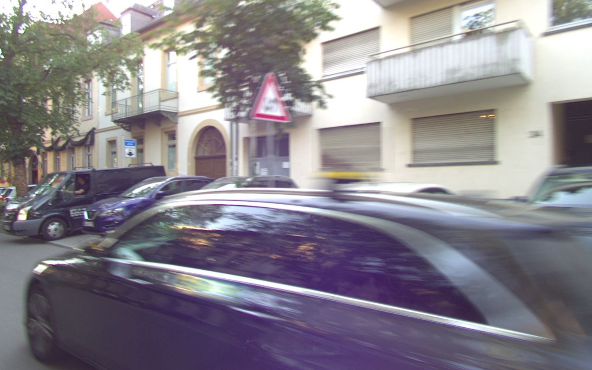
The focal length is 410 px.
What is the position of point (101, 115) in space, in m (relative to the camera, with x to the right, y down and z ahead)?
(-11.35, -3.93, 23.01)

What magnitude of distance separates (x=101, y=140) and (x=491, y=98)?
67.3 ft

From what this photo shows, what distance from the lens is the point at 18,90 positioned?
14026 millimetres

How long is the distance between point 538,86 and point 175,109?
14.1m

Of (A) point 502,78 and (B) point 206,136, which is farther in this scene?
(B) point 206,136

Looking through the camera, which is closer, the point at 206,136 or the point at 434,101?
the point at 434,101

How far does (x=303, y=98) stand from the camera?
8.34 meters

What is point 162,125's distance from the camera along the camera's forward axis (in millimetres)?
18947

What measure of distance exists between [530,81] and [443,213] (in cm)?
957

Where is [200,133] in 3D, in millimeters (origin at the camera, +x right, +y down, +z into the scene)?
(-4141, -2193, 17347)

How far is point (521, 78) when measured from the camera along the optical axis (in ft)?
30.6

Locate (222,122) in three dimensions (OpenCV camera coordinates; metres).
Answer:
(-2.97, -2.44, 16.29)

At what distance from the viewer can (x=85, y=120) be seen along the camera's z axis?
79.9ft

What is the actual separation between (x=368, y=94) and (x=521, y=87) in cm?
349

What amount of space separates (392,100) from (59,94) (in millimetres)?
14739

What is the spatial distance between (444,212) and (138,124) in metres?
20.4

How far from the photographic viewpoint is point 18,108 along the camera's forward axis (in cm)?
1414

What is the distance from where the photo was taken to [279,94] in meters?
6.46

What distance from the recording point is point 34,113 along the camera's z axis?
47.3 ft

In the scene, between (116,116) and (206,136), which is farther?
(116,116)

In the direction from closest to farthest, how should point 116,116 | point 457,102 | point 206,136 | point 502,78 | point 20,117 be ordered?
point 502,78 < point 457,102 < point 20,117 < point 206,136 < point 116,116

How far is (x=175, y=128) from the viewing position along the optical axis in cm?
1835

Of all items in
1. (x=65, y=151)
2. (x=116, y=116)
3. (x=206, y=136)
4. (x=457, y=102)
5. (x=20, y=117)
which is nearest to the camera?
(x=457, y=102)
